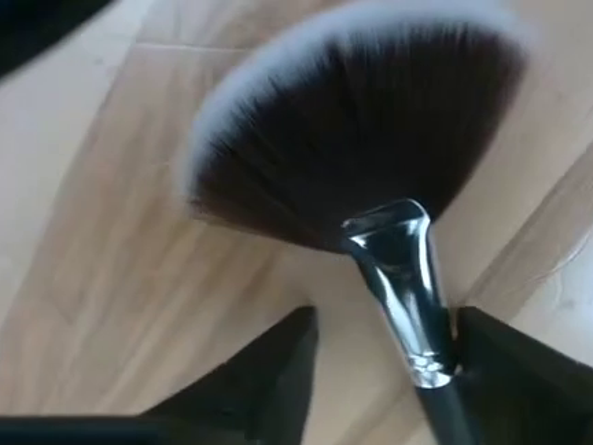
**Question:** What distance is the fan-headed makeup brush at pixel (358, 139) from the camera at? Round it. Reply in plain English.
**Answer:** Close to 9cm.

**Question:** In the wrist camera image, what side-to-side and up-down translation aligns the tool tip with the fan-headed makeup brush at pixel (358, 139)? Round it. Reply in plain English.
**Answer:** 1cm to the left and 5cm up should do it.

